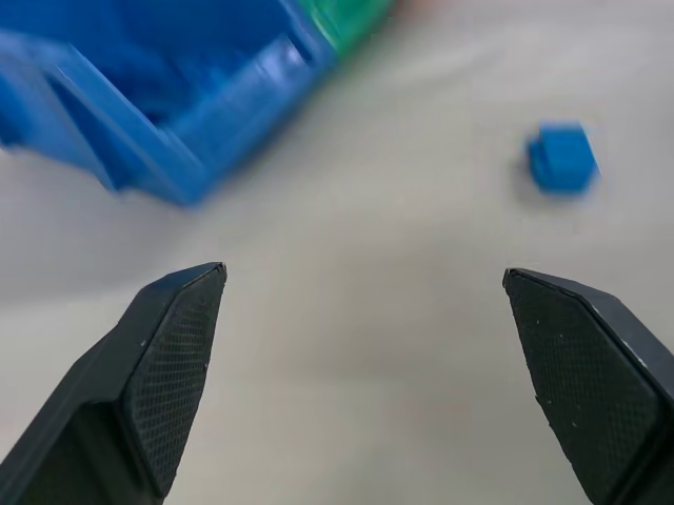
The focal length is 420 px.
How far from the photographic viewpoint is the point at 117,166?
201 mm

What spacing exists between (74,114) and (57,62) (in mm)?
24

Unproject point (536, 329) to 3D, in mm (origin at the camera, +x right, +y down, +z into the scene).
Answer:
(42, 16, 87)

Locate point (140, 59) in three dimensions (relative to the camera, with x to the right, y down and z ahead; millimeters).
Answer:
(-130, -129, 274)

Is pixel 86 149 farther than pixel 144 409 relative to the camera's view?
Yes

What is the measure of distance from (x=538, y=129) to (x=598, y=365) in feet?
0.612

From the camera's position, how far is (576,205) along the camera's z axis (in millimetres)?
186

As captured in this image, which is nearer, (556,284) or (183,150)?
(556,284)

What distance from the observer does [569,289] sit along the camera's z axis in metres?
0.079

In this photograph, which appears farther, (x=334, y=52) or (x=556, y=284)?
(x=334, y=52)

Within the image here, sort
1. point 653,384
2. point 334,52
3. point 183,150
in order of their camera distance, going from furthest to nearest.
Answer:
point 334,52 → point 183,150 → point 653,384

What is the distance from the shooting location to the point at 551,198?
0.624ft

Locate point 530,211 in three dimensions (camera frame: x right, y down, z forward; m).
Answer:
(0.087, -0.019, 0.186)

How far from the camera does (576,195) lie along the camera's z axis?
0.190 metres

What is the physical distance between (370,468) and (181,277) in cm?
6.0

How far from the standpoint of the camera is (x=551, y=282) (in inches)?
3.37

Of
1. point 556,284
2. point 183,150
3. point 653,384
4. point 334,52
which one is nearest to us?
point 653,384

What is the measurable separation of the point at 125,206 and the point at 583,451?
8.72 inches

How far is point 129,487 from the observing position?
6.1 centimetres

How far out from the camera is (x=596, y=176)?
0.644 ft

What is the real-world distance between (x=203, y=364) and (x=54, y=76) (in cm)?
15.1

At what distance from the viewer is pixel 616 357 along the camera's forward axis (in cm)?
6.4

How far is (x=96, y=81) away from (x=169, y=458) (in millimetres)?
157
